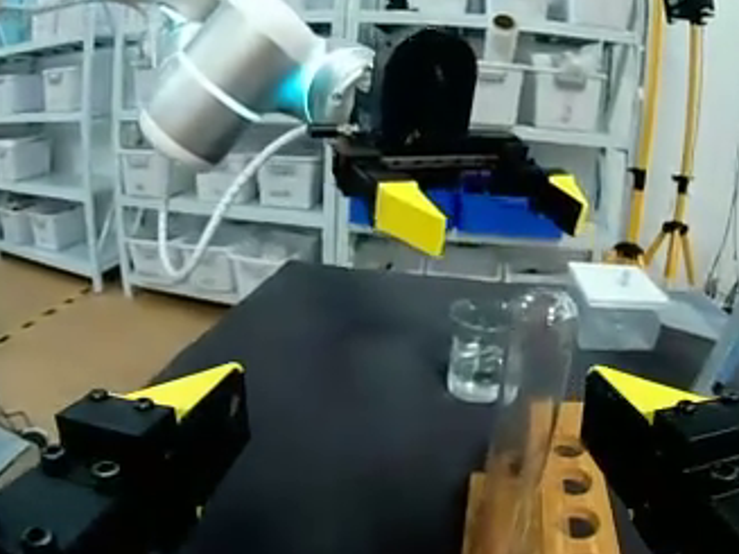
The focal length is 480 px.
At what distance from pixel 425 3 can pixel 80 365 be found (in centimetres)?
205.3

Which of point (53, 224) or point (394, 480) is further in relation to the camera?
point (53, 224)

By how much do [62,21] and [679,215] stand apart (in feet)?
10.70

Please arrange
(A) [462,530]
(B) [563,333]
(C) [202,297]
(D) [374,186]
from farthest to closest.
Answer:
(C) [202,297] → (A) [462,530] → (D) [374,186] → (B) [563,333]

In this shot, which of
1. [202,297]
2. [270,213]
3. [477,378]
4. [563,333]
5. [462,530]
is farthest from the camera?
[202,297]

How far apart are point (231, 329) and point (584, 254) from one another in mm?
2028

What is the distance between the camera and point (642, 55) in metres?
1.41

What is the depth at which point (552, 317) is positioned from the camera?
118 millimetres

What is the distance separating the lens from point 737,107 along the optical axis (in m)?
1.83

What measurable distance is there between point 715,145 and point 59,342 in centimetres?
335.4

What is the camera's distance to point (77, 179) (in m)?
2.60

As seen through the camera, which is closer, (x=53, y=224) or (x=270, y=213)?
(x=270, y=213)

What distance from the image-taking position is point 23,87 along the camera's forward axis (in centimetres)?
222.6

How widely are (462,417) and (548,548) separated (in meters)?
0.23

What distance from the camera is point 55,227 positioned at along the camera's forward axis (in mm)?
2454

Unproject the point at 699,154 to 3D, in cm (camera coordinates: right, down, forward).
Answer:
(169.3, -57.9, 196.8)

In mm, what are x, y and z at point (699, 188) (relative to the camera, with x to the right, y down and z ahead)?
(1714, -408, 2026)

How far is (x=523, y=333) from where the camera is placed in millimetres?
123

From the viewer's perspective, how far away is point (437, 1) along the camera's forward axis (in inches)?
64.96

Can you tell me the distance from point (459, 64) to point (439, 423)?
0.29m

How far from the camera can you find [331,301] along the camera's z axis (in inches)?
25.03

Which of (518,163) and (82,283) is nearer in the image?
(518,163)

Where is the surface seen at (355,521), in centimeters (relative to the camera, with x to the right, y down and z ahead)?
(-1.3, 16.6, 29.2)
